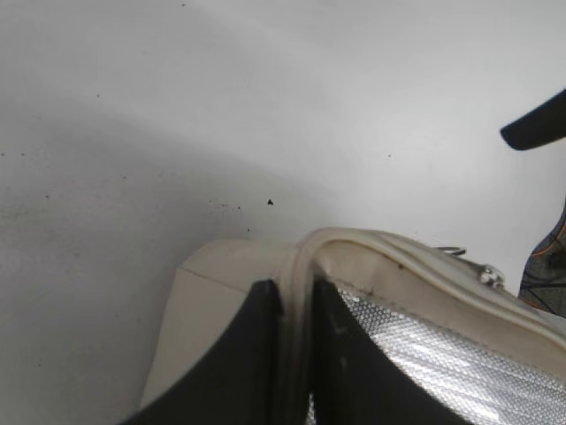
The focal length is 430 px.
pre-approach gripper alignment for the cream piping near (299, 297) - 0.1 centimeters to the right and 1.4 centimeters up
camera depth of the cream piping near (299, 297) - 10.9 centimeters
